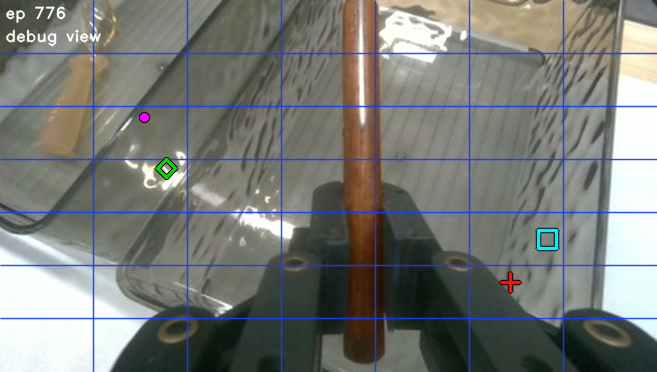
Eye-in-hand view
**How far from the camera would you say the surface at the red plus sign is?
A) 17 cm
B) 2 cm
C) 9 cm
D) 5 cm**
A)

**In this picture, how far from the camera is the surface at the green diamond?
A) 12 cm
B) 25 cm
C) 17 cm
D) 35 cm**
C)

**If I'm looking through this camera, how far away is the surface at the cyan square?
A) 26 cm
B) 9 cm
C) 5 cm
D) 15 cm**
D)

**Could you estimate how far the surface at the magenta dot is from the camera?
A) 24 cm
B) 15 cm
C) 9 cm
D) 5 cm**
B)

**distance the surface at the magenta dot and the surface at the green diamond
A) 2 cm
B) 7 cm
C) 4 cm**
C)

